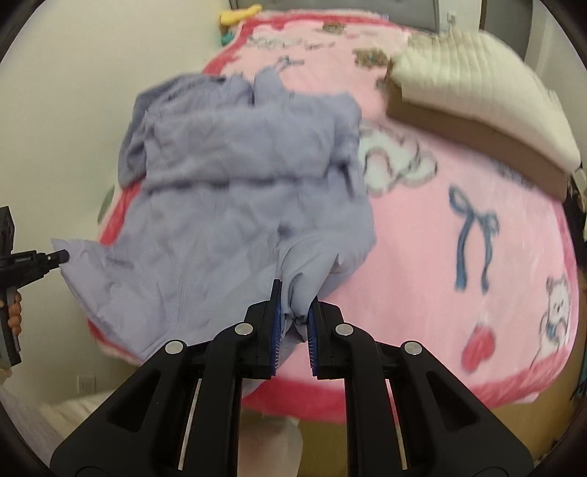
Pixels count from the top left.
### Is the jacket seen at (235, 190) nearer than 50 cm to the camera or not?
Yes

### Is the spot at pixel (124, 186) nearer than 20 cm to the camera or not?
No

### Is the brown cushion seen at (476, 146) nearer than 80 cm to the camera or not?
Yes

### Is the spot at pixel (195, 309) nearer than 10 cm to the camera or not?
No

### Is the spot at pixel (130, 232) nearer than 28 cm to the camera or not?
No

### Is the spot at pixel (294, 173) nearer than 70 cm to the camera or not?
Yes

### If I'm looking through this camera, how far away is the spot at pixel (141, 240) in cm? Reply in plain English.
Its depth is about 37.4 cm.

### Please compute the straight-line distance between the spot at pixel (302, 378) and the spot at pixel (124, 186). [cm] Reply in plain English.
Approximately 61.8 cm.

